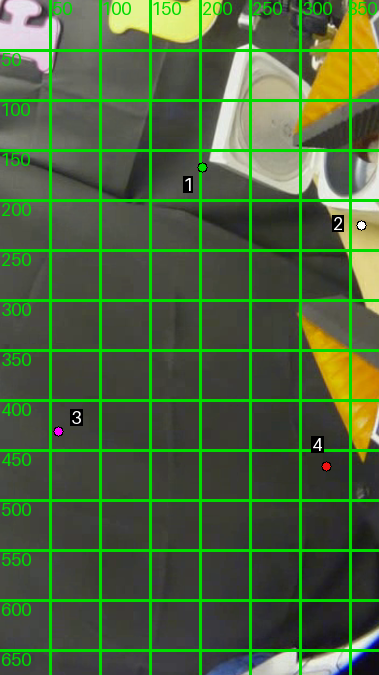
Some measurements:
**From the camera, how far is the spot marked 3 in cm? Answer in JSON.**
{"result_cm": 65.0}

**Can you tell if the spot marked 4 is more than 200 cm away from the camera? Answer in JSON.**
{"result": false}

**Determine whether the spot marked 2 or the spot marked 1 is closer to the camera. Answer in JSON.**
{"result": "spot marked 2"}

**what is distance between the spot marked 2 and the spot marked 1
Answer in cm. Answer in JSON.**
{"result_cm": 64.2}

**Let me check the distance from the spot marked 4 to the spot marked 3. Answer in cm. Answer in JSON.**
{"result_cm": 73.4}

